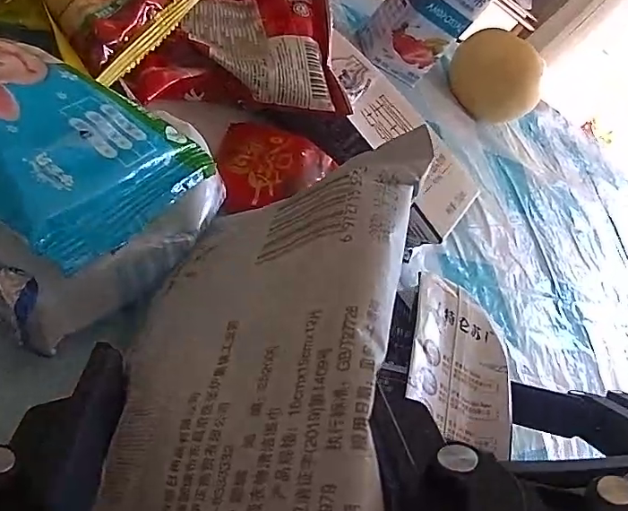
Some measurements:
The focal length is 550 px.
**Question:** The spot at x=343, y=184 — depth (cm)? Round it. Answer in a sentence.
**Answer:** Seen from the camera, the spot at x=343, y=184 lies at a depth of 13 centimeters.

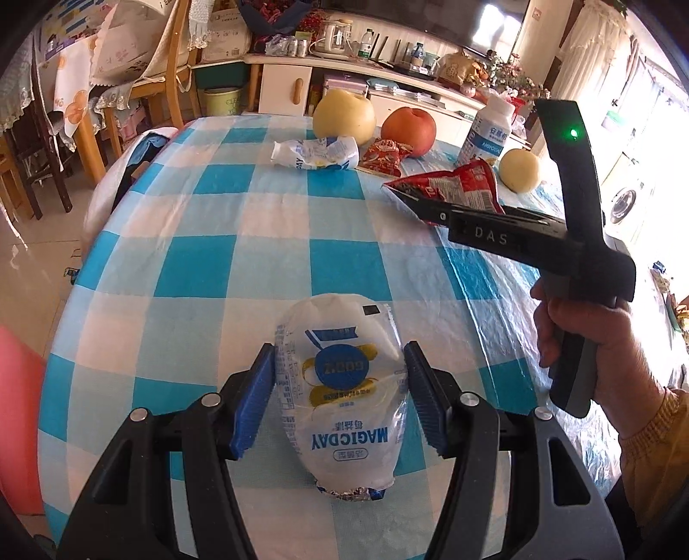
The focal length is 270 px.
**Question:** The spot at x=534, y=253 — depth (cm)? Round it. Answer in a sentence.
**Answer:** Seen from the camera, the spot at x=534, y=253 lies at a depth of 11 centimeters.

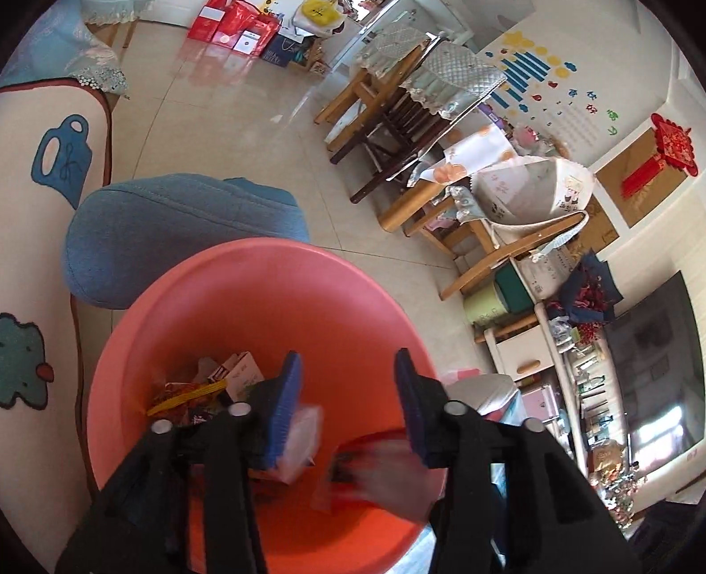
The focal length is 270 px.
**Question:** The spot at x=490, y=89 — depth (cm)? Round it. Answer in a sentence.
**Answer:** Seen from the camera, the spot at x=490, y=89 lies at a depth of 74 centimeters.

